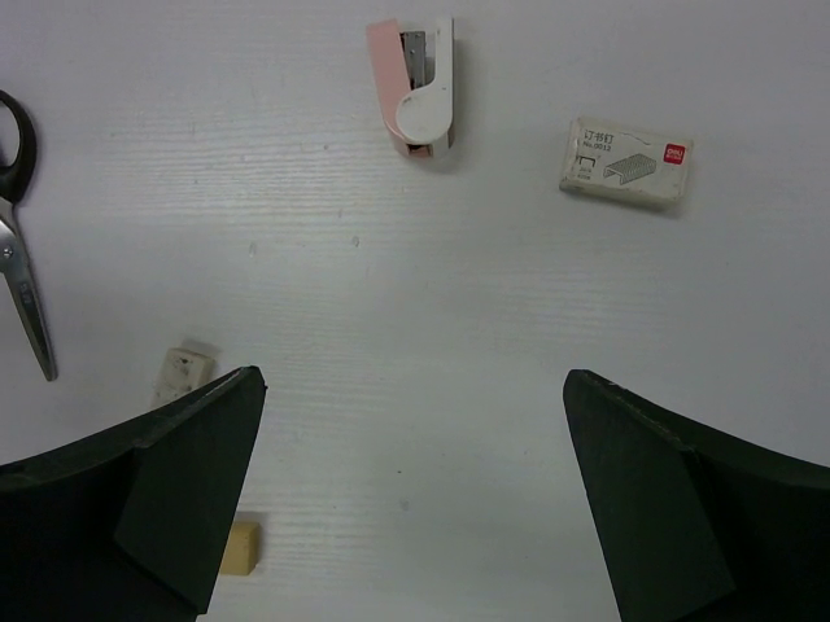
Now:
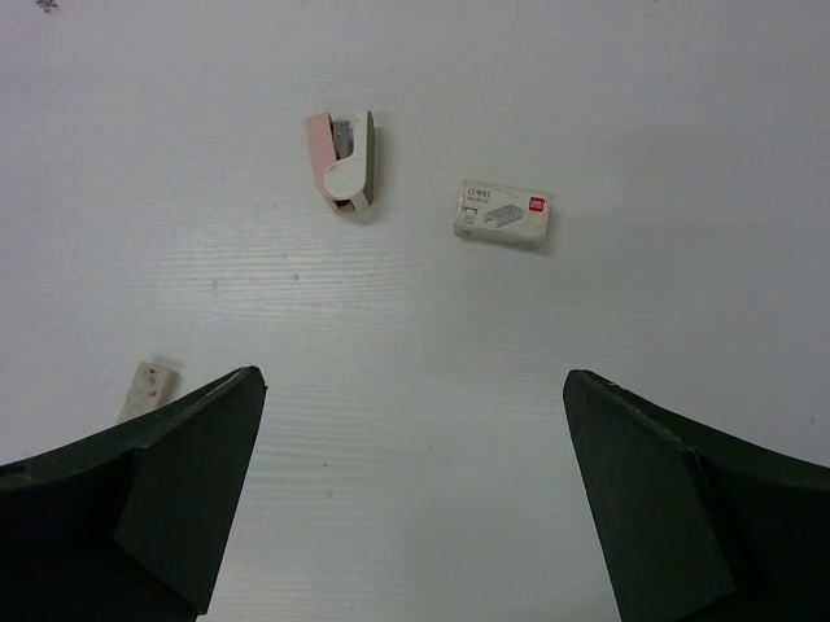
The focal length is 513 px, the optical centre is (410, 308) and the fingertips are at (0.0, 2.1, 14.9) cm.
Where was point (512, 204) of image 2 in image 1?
[643, 153]
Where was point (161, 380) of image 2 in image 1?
[196, 371]
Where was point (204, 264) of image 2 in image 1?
[237, 223]
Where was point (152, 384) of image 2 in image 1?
[186, 376]
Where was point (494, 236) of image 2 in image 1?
[613, 194]
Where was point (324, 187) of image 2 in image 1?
[396, 126]
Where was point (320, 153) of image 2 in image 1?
[389, 77]
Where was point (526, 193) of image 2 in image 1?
[662, 139]
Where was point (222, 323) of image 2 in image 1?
[265, 300]
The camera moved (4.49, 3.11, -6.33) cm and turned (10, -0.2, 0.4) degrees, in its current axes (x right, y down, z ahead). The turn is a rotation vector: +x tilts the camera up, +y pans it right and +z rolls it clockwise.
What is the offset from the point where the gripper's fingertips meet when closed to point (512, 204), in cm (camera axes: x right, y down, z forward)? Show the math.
Match in image 1: (643, 153)
Lens distortion: small
With the camera's turn undone = (643, 153) rotated by (-10, 0.2, -0.4) degrees = (636, 245)
Disparity in x = 636 - 512 = 124 px
Pixels from centre = 636 - 410 = 226 px
Depth = (focal length * move right - pixels from centre * move ahead) / disparity = (513 * 4.49 - 226 * (-6.33)) / 124 = (2303.37 - (-1430.58)) / 124 = 3733.95 / 124 = 30.1 cm
Right of the camera = (x - centre x) * depth / focal length = (512 - 410) * 30.1 / 513 = 6.0 cm
Down from the camera = (y - centre y) * depth / focal length = (204 - 308) * 30.1 / 513 = -6.1 cm
From the fingertips = (right, down, depth) - fingertips = (6.0, -6.1, 30.1) - (0.0, 2.1, 14.9) = (6.0, -8.2, 15.2) cm
Between the fingers? no
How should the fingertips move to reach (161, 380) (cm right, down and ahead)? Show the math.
Match in image 1: (196, 371)
Lens distortion: small
With the camera's turn undone = (196, 371) rotated by (-10, 0.2, -0.4) degrees = (191, 466)
Disparity in y = 466 - 380 = 86 px
Pixels from centre = 466 - 308 = 158 px
Depth = (focal length * move down - pixels from centre * move ahead) / disparity = (513 * 3.11 - 158 * (-6.33)) / 86 = (1595.43 - (-1000.14)) / 86 = 2595.57 / 86 = 30.2 cm
Right of the camera = (x - centre x) * depth / focal length = (161 - 410) * 30.2 / 513 = -14.7 cm
Down from the camera = (y - centre y) * depth / focal length = (380 - 308) * 30.2 / 513 = 4.2 cm
From the fingertips = (right, down, depth) - fingertips = (-14.7, 4.2, 30.2) - (0.0, 2.1, 14.9) = (-14.7, 2.1, 15.3) cm
Between the fingers? no
